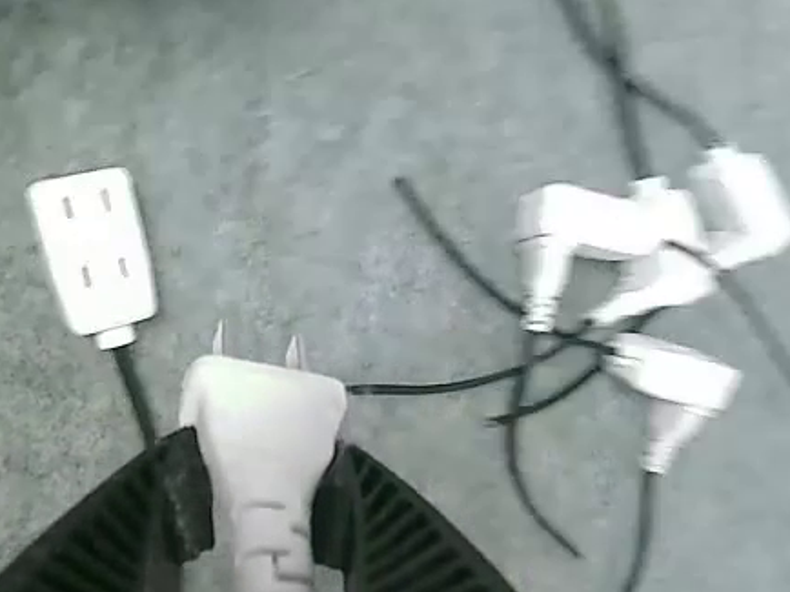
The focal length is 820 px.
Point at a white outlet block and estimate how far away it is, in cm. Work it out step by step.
Location: (91, 255)
Opposite edges: (75, 173), (114, 329)
Span in the image = sqrt((114 - 75)**2 + (329 - 173)**2) = 161 px
Physical span ~ 5.0 cm
Distance = focal length * physical span / span in the image = 820 * 5.0 / 161 = 25.5 cm
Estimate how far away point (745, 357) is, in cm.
42.1
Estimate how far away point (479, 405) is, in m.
0.35
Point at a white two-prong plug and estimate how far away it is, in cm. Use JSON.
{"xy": [261, 445], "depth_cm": 12.7}
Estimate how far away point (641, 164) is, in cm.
37.6
